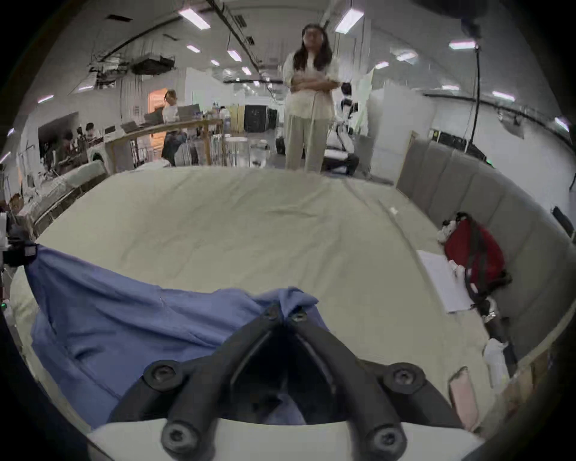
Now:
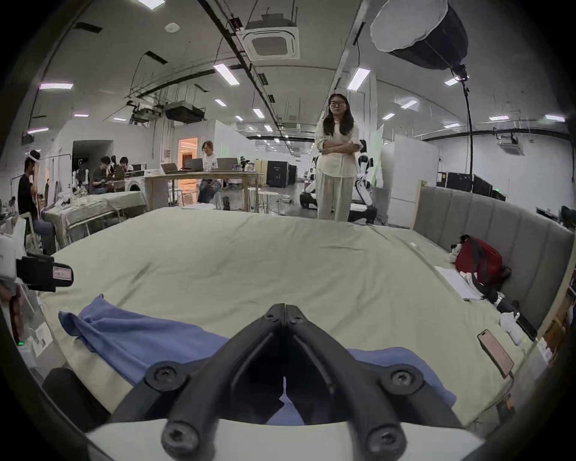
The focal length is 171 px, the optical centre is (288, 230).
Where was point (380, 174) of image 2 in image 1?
[366, 121]
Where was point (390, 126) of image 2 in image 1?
[382, 76]
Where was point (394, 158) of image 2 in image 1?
[382, 105]
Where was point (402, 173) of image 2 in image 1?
[391, 122]
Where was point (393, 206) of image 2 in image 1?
[377, 156]
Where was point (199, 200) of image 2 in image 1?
[162, 155]
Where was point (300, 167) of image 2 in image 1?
[281, 110]
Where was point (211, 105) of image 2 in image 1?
[181, 52]
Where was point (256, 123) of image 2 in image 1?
[234, 67]
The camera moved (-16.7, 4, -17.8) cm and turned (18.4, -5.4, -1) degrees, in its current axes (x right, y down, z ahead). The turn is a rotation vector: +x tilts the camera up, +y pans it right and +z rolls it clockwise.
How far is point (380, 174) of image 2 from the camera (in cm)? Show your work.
In image 1: (366, 121)
Lens distortion: too large to triangulate
Estimated depth ≈ 316.5 cm
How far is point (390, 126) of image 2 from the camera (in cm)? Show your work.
In image 1: (382, 76)
Lens distortion: too large to triangulate
Estimated depth ≈ 528.0 cm
